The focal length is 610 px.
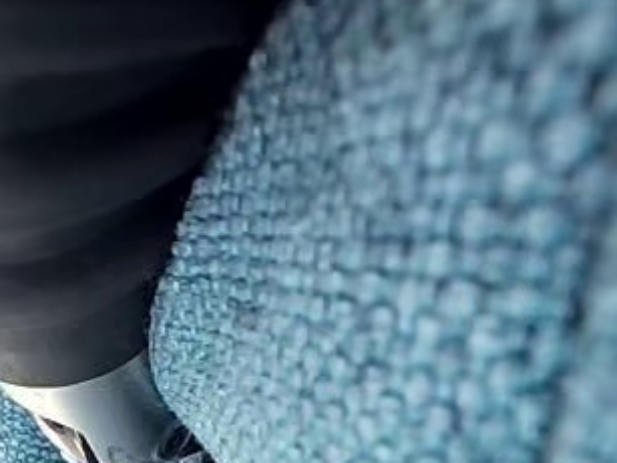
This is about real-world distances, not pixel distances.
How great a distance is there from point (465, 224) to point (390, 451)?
0.049 ft

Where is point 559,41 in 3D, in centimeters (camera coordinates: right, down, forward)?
(1.3, -0.9, 3.2)

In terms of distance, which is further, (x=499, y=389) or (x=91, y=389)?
(x=91, y=389)

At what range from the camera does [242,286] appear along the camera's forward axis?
5.0cm

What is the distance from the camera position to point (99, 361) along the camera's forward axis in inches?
2.67

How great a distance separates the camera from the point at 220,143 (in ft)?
0.17

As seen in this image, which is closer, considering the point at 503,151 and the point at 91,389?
the point at 503,151

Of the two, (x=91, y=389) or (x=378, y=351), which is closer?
(x=378, y=351)

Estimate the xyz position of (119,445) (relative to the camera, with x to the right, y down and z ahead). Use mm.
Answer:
(-25, 28, 76)

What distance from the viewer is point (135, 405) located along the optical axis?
73mm

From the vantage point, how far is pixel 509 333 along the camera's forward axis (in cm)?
3.3

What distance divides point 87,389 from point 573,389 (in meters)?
0.06

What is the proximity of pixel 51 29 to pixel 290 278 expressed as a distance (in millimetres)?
22

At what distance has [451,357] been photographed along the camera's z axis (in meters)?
0.04

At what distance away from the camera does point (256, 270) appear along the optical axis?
0.05 metres

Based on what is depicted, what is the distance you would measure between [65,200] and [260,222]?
0.01 m

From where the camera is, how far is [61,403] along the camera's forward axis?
0.07 meters

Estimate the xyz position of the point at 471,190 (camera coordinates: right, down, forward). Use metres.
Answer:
(0.009, -0.002, 0.035)

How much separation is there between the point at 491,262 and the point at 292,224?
1.7cm

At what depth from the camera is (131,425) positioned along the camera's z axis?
75 millimetres
